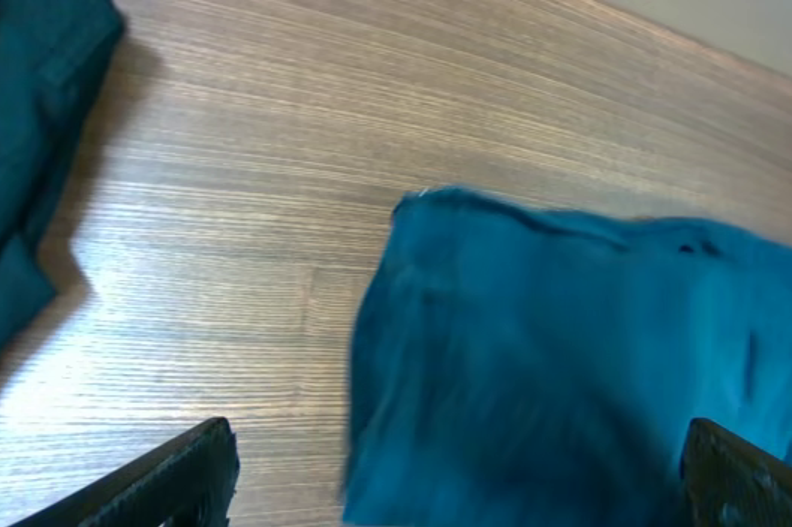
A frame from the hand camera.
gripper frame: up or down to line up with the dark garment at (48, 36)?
You'd move up.

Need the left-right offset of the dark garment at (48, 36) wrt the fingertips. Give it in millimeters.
That's 207 millimeters left.

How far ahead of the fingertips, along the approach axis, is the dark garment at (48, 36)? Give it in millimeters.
196 millimeters in the pointing direction.

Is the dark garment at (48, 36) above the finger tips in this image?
Yes.

